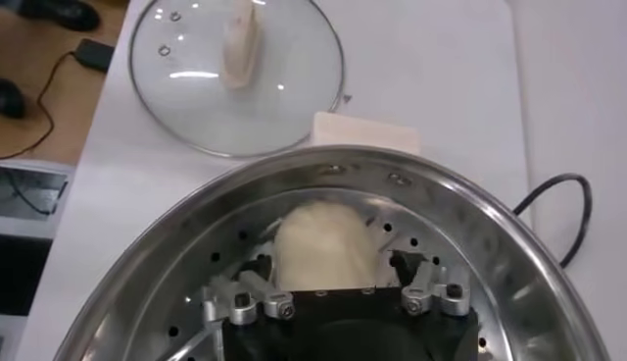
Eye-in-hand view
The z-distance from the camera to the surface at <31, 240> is 764mm.
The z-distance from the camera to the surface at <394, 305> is 149mm.
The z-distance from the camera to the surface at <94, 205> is 362mm.
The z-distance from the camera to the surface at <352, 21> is 485mm.
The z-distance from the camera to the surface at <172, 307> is 234mm.
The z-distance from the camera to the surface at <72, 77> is 1194mm.
